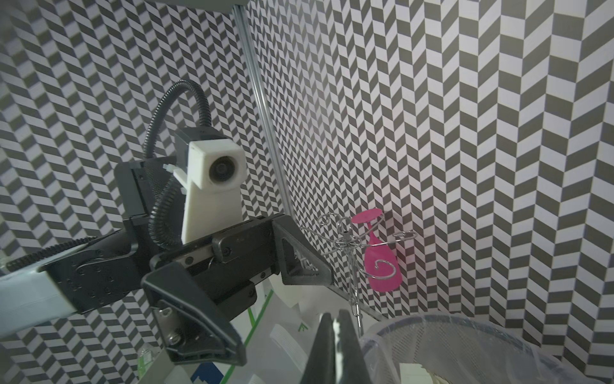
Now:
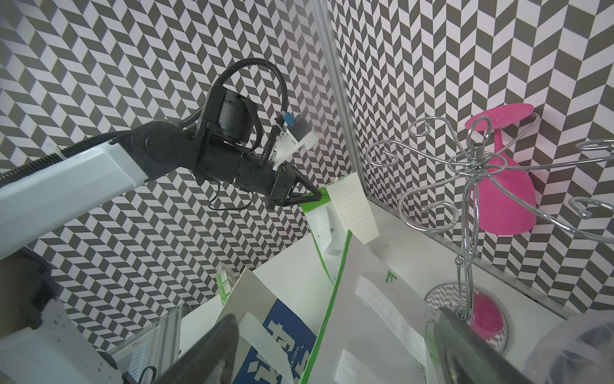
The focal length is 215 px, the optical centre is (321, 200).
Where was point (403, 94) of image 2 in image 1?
[325, 194]
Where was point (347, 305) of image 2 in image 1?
[262, 344]
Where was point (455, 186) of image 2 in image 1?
[363, 260]
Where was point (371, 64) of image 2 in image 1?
[305, 172]
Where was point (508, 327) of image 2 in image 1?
hidden
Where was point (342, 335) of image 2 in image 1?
[256, 367]
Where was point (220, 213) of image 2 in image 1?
hidden
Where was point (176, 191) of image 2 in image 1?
hidden
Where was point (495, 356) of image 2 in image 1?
on the gripper
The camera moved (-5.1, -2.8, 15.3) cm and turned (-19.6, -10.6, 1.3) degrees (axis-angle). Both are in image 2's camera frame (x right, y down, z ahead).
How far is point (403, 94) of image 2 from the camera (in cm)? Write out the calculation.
Match in image 1: (325, 194)
Lens distortion: small, but non-square pixels can throw off triangulation
Depth by eye ≈ 48.8 cm
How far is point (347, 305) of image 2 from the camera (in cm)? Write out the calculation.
Match in image 1: (262, 344)
Lens distortion: small, but non-square pixels can throw off triangulation
Depth by eye ≈ 25.0 cm
